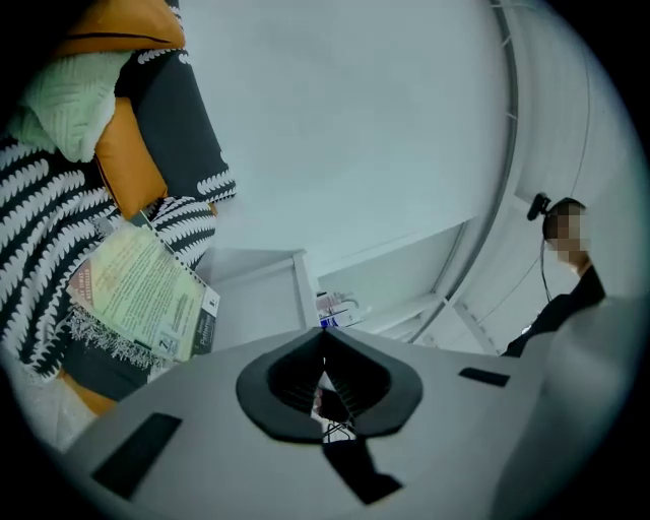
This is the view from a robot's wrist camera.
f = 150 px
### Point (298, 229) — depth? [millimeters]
Roughly 750 mm.

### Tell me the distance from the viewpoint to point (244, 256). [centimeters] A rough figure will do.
The camera is 75 cm from point (244, 256).

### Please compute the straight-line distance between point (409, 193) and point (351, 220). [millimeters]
About 411 mm.

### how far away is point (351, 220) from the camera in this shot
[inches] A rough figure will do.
It's roughly 32 in from the lens.

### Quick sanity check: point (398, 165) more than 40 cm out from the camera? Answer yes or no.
Yes.

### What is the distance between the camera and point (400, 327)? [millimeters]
Around 3369 mm.

